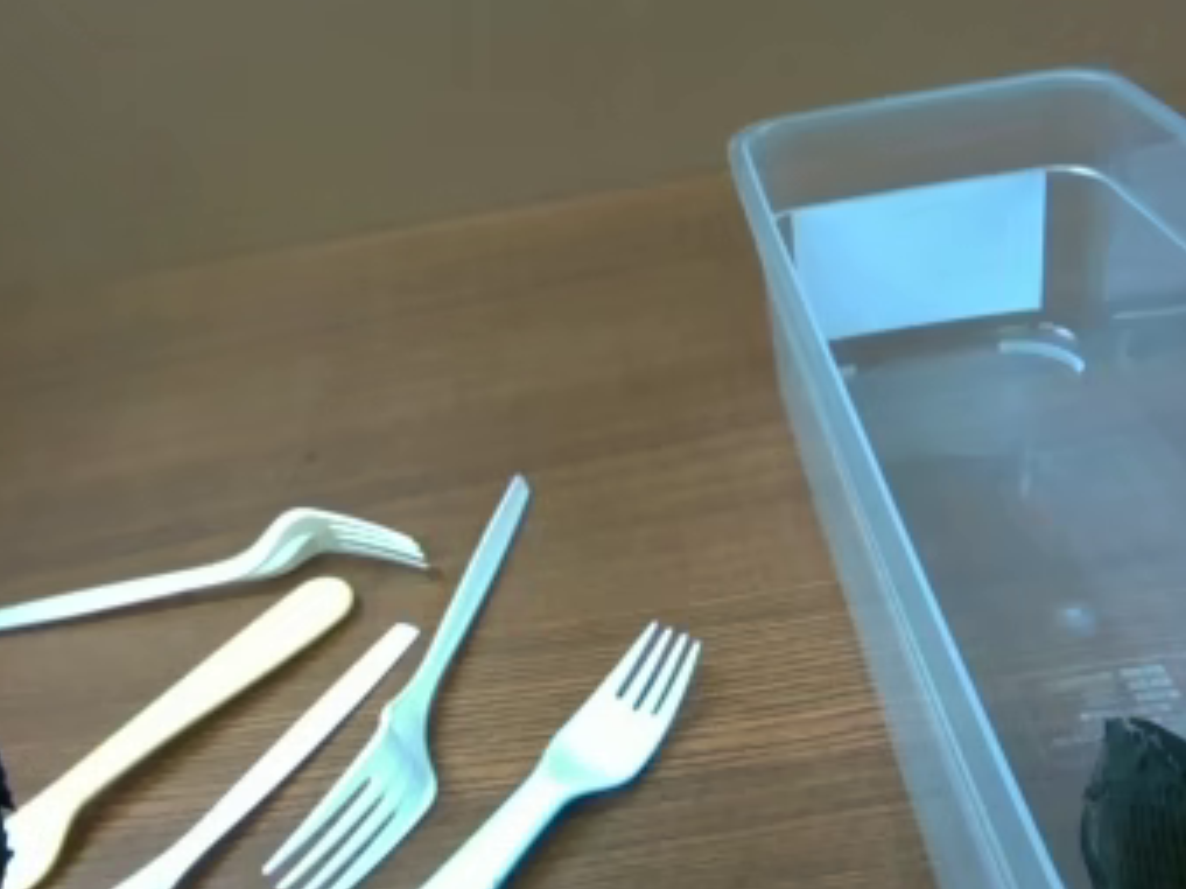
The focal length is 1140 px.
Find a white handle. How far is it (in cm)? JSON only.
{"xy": [313, 610], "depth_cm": 36.7}
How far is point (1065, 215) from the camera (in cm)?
39.9
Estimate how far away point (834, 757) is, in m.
0.289
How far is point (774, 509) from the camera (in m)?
0.374
